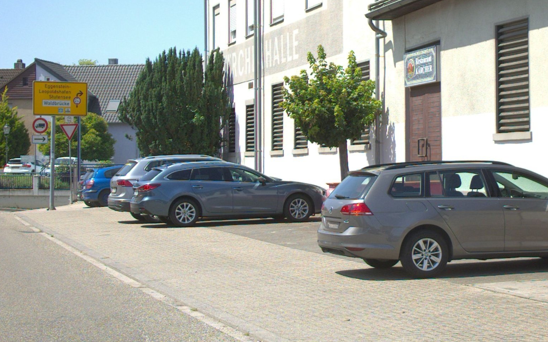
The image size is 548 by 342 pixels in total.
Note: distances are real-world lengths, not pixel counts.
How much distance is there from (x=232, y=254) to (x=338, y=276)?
4194 millimetres

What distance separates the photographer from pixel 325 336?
1091 cm

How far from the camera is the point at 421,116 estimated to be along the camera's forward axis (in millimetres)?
27207

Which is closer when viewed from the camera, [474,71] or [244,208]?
[474,71]

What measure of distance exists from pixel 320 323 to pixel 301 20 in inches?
965

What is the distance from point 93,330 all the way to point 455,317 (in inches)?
137

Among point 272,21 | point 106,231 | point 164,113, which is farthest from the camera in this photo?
point 164,113

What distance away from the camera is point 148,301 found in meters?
13.8

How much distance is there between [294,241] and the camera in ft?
73.0

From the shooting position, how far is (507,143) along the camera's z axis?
2284cm

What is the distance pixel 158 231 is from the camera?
2593cm

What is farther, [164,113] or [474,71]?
[164,113]

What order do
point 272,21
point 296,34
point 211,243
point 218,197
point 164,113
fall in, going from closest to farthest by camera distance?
point 211,243 < point 218,197 < point 296,34 < point 272,21 < point 164,113

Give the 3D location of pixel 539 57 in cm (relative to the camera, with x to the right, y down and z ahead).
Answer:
(473, -200, 2162)

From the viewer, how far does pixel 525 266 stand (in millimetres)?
16662

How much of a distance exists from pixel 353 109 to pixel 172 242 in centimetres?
697

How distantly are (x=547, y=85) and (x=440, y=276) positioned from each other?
6.99 meters

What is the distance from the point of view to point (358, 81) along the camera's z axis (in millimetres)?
28305

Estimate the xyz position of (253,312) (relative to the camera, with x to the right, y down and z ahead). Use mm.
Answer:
(-205, 1439, 12449)

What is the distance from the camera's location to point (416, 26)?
89.1ft

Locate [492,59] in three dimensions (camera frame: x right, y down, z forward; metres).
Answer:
(4.21, -2.14, 23.43)

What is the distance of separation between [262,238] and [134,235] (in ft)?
9.74

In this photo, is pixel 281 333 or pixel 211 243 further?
pixel 211 243
